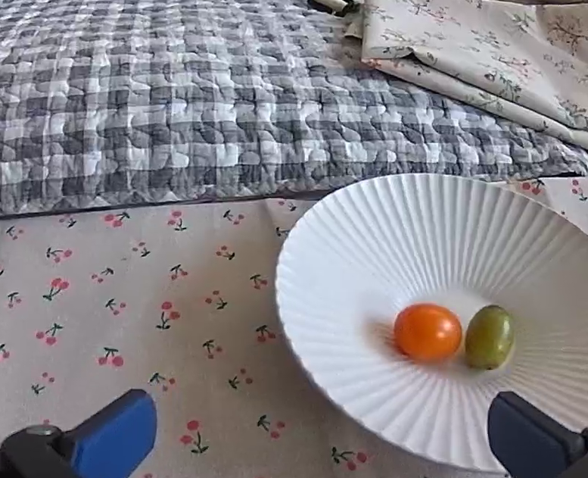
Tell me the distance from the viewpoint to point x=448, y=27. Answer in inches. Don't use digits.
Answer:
Twenty-two inches.
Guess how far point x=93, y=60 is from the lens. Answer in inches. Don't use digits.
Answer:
Seventeen inches.
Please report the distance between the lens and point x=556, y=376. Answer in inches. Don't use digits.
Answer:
Eleven inches.
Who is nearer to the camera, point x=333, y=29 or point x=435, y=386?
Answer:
Point x=435, y=386.
